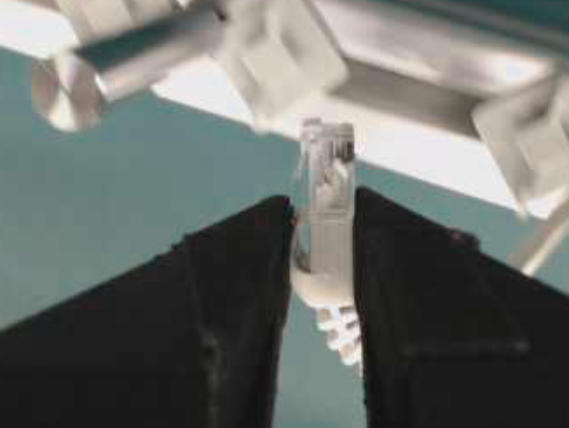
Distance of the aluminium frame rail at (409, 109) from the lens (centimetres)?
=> Approx. 20.6 centimetres
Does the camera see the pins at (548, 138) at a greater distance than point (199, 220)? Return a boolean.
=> False
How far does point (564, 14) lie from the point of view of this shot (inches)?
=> Approx. 8.6 inches
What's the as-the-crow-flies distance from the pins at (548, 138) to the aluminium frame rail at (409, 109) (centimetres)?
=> Approx. 2.8 centimetres
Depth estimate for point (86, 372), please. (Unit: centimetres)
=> Approx. 8.6 centimetres
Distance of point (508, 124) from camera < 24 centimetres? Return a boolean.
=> True
